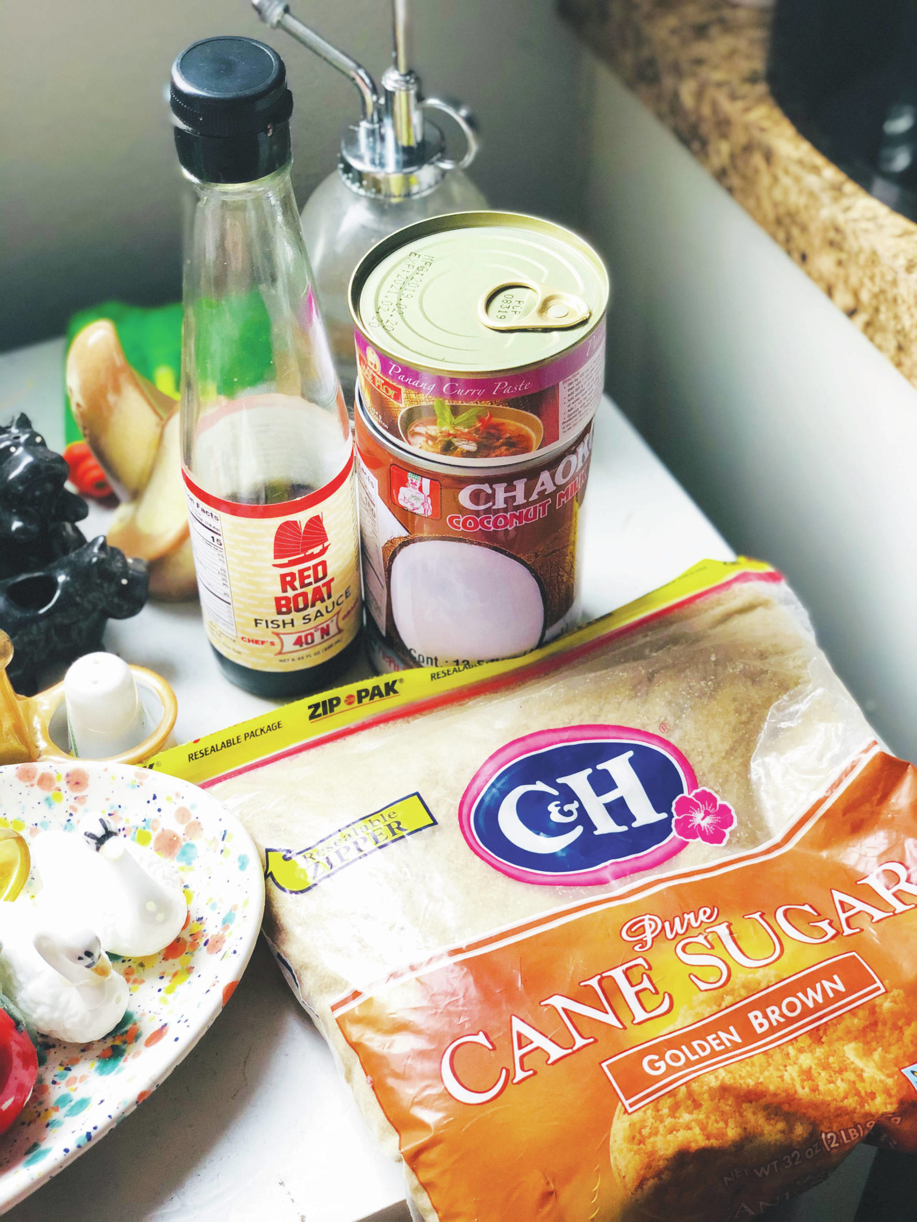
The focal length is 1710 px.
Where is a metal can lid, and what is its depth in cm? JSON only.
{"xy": [479, 292], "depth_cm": 50.5}
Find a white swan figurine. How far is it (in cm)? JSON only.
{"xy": [110, 887], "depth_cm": 48.1}
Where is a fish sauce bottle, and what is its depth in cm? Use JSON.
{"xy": [260, 389], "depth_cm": 55.3}
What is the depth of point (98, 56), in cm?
67.5
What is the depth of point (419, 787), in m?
0.514
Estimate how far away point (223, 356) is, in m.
0.549
